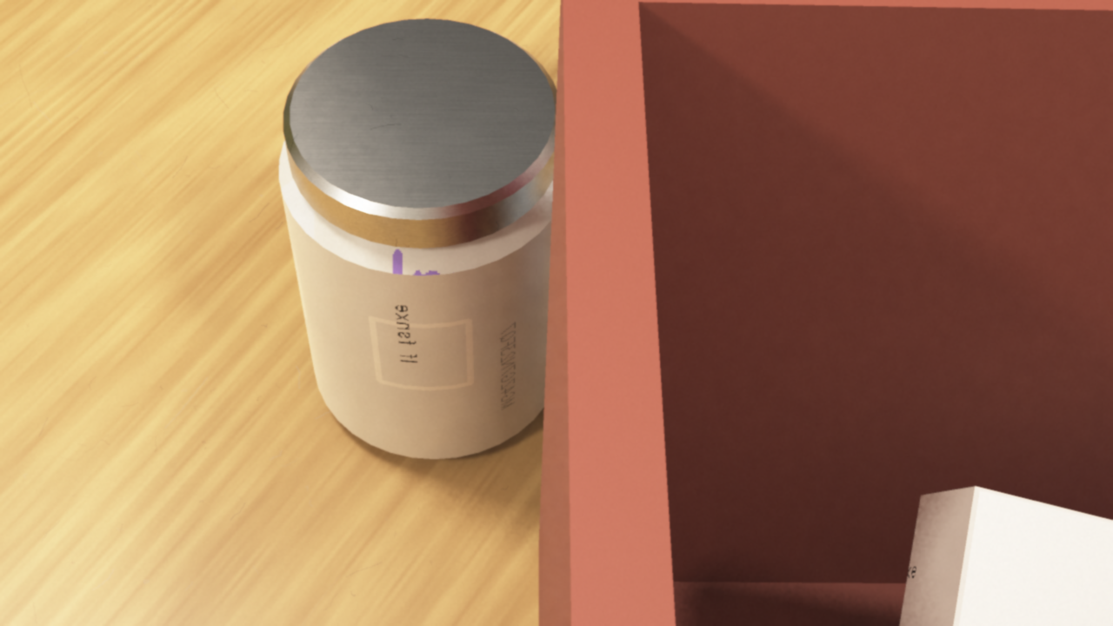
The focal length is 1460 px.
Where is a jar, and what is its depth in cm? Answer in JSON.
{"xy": [423, 232], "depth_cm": 36.0}
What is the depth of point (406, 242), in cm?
36.3
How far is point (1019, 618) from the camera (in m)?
0.292
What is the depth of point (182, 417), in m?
0.454
